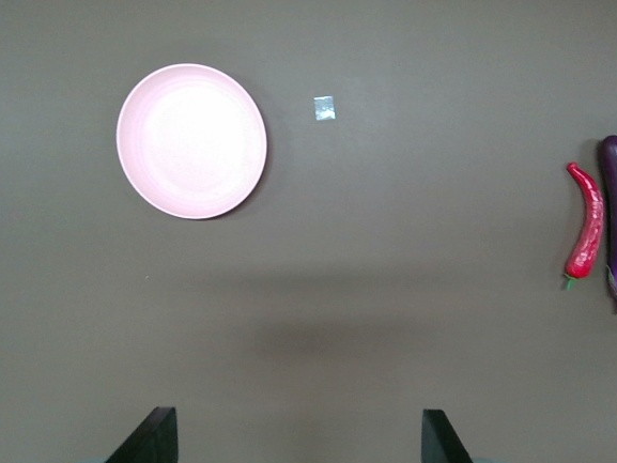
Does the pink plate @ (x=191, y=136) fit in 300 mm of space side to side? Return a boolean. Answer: True
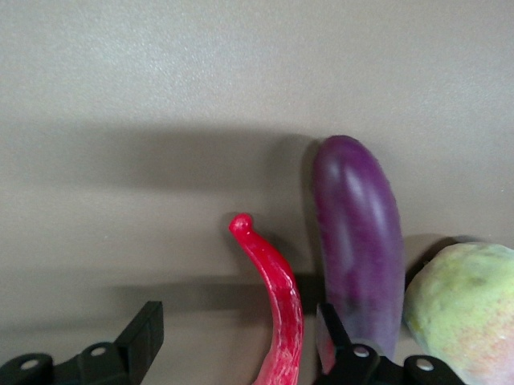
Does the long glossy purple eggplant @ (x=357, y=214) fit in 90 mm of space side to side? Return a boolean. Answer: True
